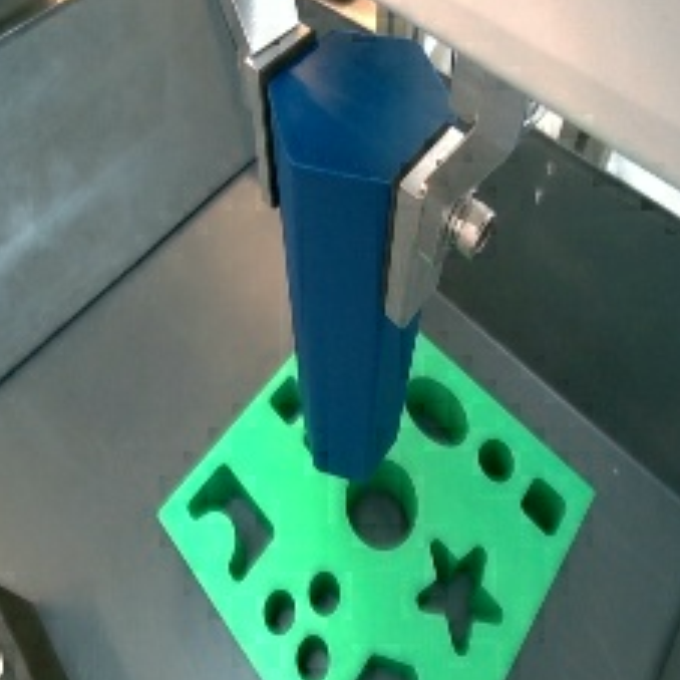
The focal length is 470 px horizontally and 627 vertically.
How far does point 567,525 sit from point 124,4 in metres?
0.531

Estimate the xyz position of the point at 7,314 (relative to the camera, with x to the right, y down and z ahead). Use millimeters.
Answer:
(-330, -19, 448)

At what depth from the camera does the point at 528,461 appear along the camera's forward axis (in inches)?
14.36

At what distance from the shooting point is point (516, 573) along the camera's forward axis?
0.330m

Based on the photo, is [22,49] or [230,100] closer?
[22,49]

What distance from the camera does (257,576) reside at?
0.329 meters

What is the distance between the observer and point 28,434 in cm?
43.0

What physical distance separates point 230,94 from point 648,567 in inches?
21.41

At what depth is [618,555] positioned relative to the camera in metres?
0.383

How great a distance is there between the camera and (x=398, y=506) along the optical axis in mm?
394

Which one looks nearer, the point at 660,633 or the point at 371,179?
the point at 371,179

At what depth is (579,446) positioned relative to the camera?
42.1cm

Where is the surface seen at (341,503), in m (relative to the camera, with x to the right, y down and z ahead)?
(0.001, 0.092, 0.352)

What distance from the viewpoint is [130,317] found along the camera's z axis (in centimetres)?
48.7

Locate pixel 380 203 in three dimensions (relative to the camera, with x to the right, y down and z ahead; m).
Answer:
(0.010, -0.026, 0.118)

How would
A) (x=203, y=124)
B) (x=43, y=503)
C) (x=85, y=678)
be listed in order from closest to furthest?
(x=85, y=678) → (x=43, y=503) → (x=203, y=124)

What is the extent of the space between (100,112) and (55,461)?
0.267 m

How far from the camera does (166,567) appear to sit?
1.244 feet

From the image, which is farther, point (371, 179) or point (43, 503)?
point (43, 503)

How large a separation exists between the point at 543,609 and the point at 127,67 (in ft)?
1.769

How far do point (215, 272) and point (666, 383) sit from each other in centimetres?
41.9

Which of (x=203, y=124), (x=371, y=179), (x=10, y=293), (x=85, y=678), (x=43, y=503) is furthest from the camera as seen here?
(x=203, y=124)

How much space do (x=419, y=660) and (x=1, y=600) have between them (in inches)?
11.44
